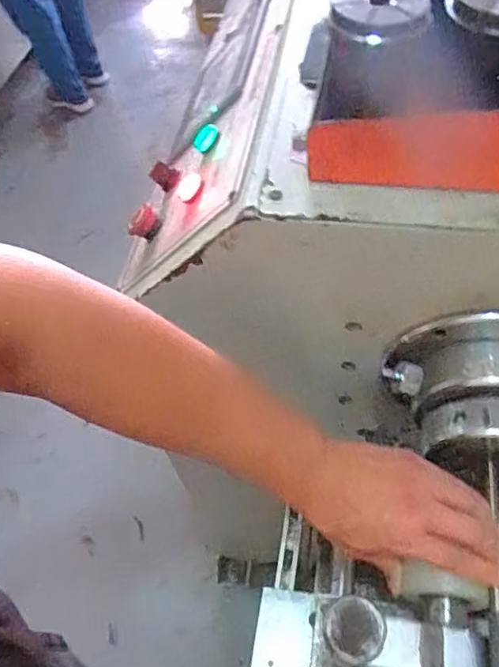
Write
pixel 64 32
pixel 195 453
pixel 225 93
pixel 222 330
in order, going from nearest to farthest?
pixel 195 453 → pixel 222 330 → pixel 225 93 → pixel 64 32

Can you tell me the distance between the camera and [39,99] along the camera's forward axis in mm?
2317

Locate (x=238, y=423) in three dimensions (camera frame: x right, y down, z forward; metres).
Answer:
(-0.008, 0.062, 0.400)

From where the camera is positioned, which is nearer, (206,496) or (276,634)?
(276,634)

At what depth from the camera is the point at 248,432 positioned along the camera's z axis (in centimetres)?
40.6

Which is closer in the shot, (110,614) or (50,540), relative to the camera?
(110,614)

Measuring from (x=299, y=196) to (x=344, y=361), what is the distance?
0.200 metres

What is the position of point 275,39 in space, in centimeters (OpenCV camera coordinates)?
(2.7, -30.8, 61.5)

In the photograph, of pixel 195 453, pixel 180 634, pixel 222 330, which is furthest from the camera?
pixel 180 634

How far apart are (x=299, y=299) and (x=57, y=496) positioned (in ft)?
4.060

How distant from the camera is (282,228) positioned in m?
0.442

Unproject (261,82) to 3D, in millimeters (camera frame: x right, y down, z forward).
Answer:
(13, -250, 583)

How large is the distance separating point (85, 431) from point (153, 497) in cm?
27.5

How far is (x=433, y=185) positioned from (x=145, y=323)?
0.793 ft

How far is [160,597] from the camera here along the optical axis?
52.48 inches

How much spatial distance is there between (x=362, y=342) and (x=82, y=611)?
1125 mm

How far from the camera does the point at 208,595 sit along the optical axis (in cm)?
130.4

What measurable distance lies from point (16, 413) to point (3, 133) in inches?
51.80

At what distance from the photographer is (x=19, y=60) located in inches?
87.98

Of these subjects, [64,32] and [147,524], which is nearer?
[147,524]

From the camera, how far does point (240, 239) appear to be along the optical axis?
0.459 meters

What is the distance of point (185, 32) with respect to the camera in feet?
8.668

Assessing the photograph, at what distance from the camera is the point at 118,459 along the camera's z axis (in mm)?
1536
